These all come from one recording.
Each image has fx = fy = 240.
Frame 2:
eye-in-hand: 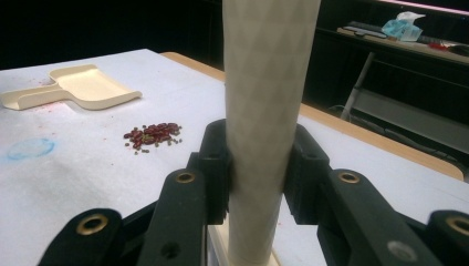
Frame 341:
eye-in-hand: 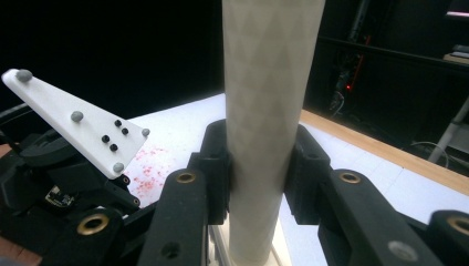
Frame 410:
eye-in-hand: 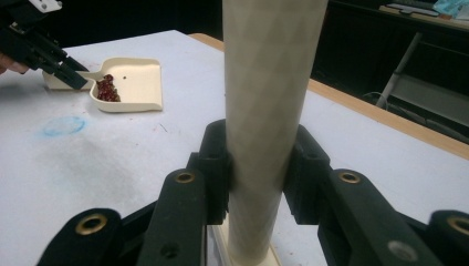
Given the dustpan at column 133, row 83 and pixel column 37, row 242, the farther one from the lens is the dustpan at column 133, row 83.
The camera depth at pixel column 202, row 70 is 508 millimeters.
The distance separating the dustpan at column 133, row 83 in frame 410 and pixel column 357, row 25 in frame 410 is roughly 1659 millimeters.
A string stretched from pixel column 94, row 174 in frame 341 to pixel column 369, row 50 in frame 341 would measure 1124 millimeters.
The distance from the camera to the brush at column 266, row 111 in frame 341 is 70 millimeters.
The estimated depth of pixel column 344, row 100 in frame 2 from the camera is 1671 millimeters.
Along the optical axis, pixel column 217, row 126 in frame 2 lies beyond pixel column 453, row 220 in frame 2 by 40 millimeters.
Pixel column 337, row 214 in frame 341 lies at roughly 64 millimeters from the camera.
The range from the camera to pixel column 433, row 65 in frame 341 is 863 millimeters.
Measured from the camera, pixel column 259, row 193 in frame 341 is 89 millimeters away.
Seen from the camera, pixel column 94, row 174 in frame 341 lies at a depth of 144 millimeters.
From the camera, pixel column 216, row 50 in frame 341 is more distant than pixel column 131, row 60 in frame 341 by 352 millimeters.
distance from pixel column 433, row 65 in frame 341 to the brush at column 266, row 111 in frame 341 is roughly 1093 millimeters
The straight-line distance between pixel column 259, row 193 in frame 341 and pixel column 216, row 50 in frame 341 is 1355 millimeters.
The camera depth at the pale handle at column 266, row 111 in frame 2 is 73 millimeters.
